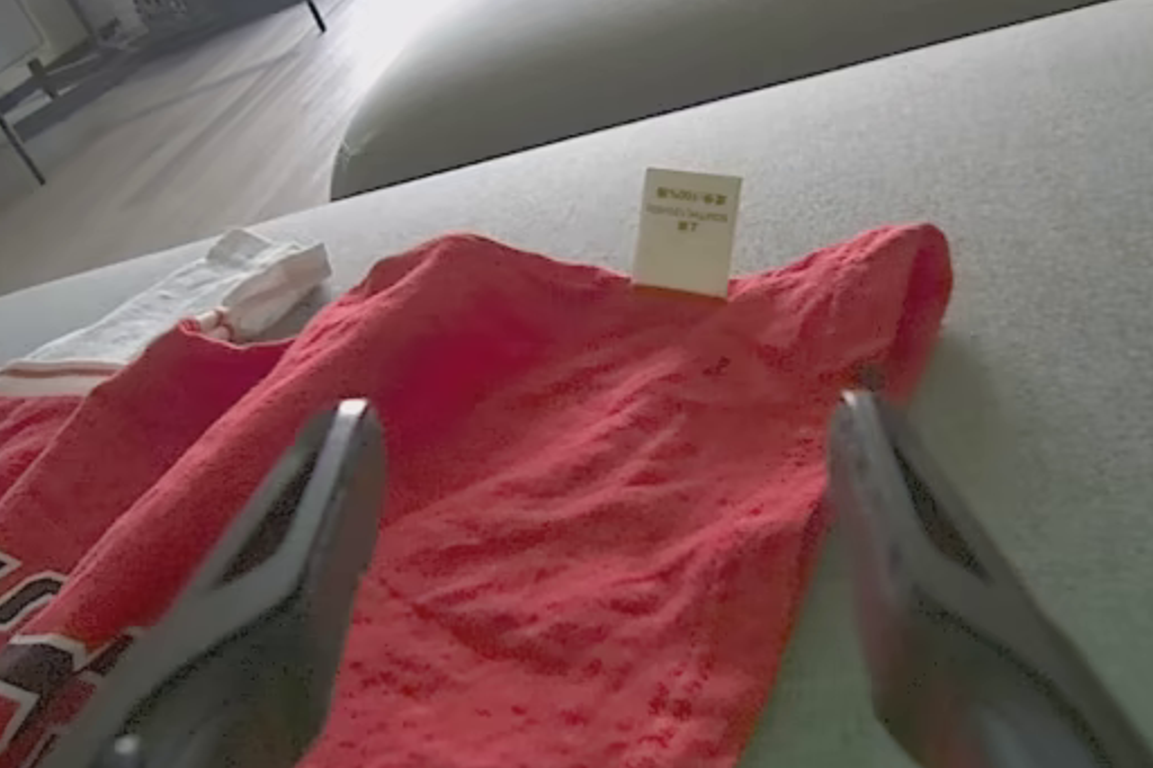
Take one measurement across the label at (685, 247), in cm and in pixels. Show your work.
Physical span ≈ 3.0 cm
Edges: (680, 290), (694, 173)
Span in the image = sqrt((694 - 680)^2 + (290 - 173)^2) = 118 px
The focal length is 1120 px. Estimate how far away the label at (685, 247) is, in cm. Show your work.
Distance from the camera = focal length * physical span / span in the image = 1120 * 3.0 / 118 = 28.5 cm
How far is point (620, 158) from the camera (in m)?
0.406
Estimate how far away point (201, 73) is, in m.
2.434
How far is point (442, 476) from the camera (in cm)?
26.3
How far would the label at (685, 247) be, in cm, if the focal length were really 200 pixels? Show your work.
Distance from the camera = focal length * physical span / span in the image = 200 * 3.0 / 118 = 5.1 cm
